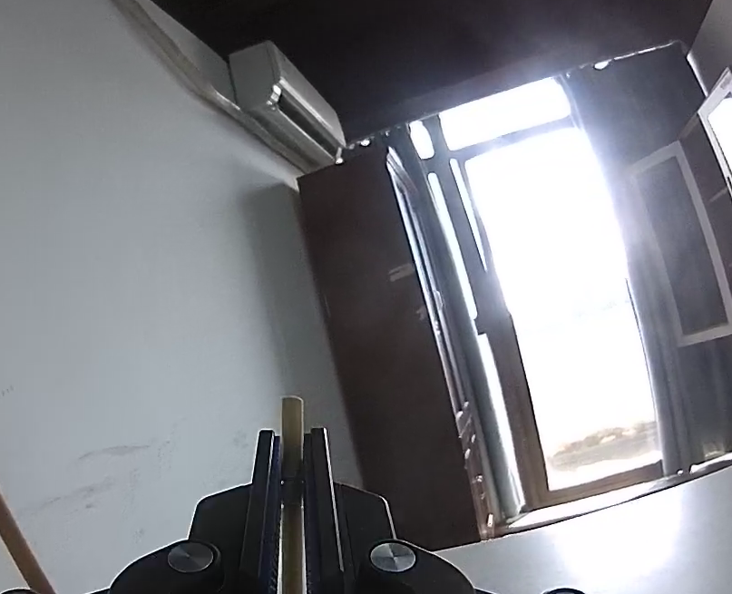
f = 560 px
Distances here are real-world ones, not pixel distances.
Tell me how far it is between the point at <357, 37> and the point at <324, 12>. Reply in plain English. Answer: The 3D distance between the point at <357, 37> and the point at <324, 12> comes to 25 centimeters.
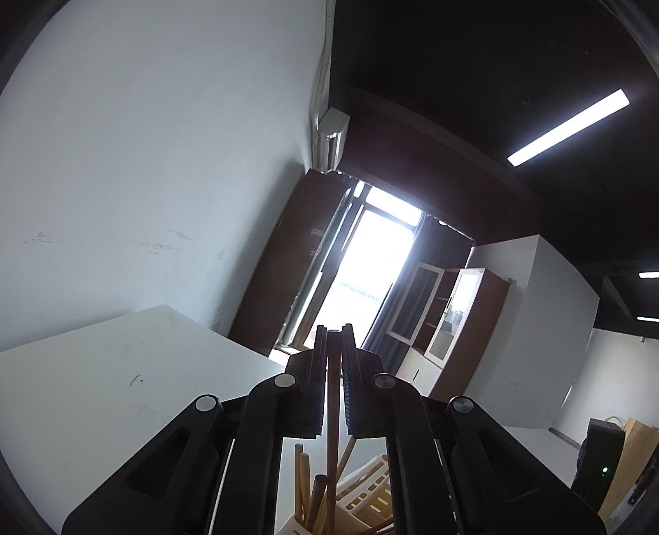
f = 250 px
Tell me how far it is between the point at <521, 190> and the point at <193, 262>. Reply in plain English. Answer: The 3D distance between the point at <521, 190> and the point at <193, 262> comes to 314 centimeters.
